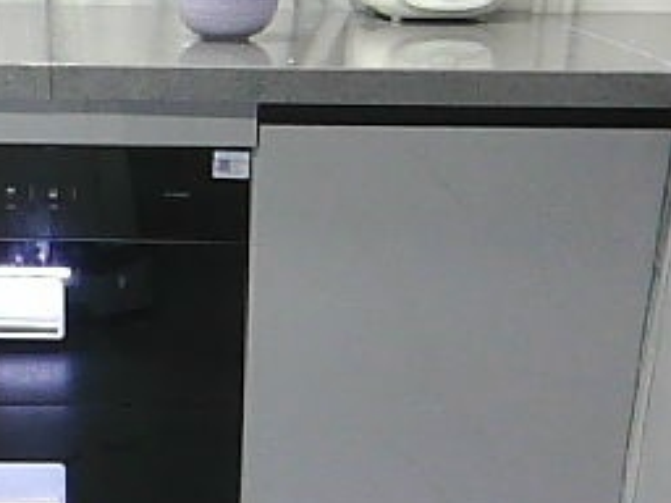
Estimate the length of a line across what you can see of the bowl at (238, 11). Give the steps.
Actual span: about 11.4 cm
Endpoints: (179, 11), (273, 11)
Span in pixels = 273 - 179 = 94 px
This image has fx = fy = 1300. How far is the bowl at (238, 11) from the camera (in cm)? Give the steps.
Distance from the camera = focal length * actual span / span in pixels = 1300 * 11.4 / 94 = 157.7 cm
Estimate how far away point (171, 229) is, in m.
1.476
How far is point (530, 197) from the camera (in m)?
1.468
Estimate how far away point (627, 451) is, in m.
1.590
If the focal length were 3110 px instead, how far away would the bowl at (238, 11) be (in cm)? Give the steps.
Distance from the camera = focal length * actual span / span in pixels = 3110 * 11.4 / 94 = 377.2 cm
